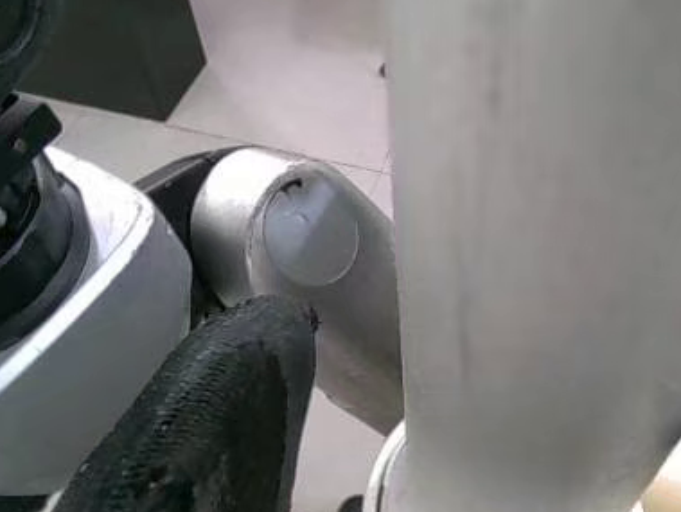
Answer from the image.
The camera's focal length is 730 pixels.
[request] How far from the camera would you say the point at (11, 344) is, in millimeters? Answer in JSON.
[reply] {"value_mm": 183}
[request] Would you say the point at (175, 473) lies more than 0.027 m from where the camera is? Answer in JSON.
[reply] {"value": true}
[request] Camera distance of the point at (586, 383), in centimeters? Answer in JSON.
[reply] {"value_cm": 6.5}
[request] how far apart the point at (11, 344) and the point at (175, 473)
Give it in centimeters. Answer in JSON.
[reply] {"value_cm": 13.3}
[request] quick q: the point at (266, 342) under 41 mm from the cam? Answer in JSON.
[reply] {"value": false}
